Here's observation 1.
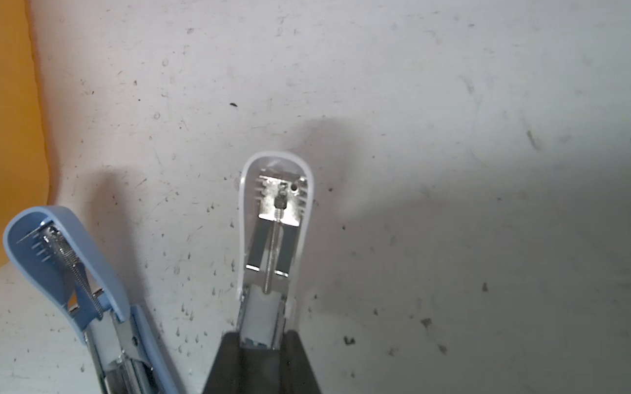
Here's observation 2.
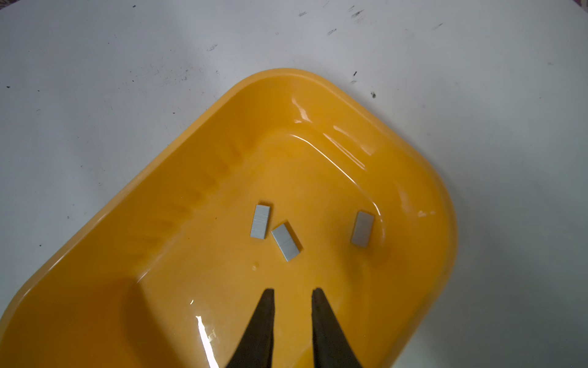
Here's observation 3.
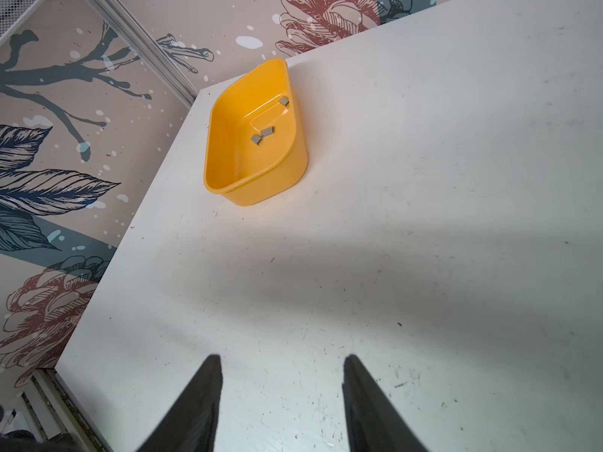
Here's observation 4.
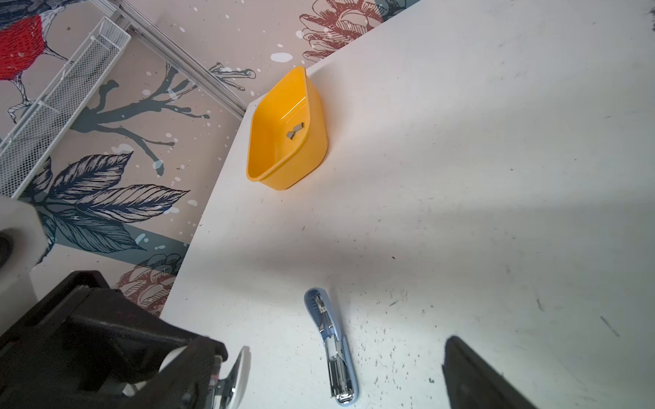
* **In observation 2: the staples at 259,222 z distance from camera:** 0.175 m.
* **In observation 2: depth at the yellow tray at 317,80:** 0.141 m.
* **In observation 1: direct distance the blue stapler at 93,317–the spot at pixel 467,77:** 0.191 m.
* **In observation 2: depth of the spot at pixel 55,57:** 0.227 m.
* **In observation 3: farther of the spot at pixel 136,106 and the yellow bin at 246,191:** The spot at pixel 136,106.
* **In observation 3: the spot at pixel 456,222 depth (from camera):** 0.264 m.
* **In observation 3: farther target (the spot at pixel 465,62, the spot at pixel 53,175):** The spot at pixel 53,175.
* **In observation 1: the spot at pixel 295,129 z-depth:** 0.155 m.
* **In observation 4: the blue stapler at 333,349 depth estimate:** 0.269 m.
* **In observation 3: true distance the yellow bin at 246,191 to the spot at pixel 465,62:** 0.324 m.
